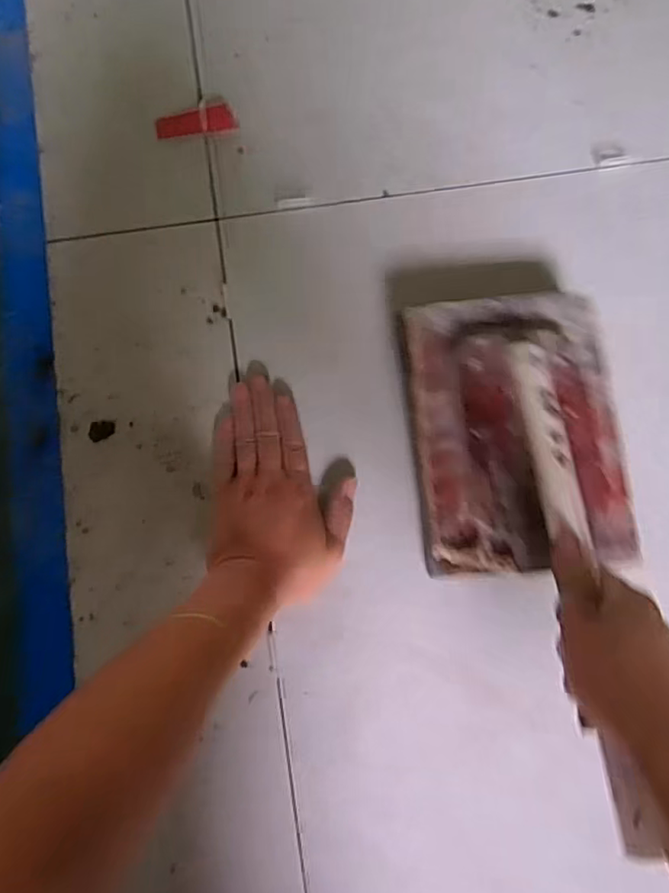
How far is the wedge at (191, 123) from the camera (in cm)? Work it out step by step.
Edge pixels: (154, 126), (235, 116)
Real size ≈ 7.7 cm
Apparent size = √((235 - 154)² + (126 - 116)²) = 82 px
Focal length ≈ 600 px
Distance = focal length × real size / apparent size = 600 × 7.7 / 82 = 56.3 cm
